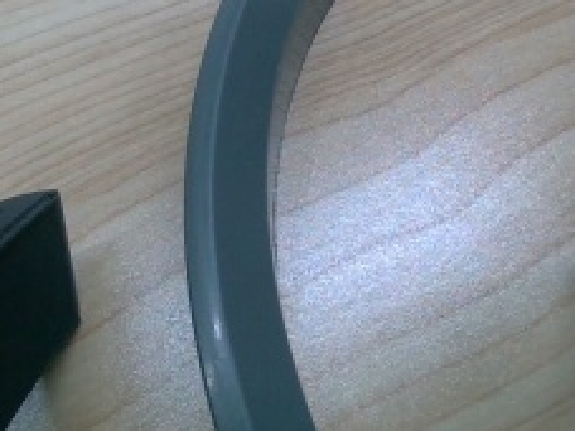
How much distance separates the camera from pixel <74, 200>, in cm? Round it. approximately 11 cm
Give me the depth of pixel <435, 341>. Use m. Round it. approximately 0.09 m
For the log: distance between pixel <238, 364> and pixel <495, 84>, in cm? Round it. approximately 8 cm
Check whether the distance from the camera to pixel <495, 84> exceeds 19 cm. nope
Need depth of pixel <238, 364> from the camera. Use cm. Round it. approximately 7 cm
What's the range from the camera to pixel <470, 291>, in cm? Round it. approximately 10 cm
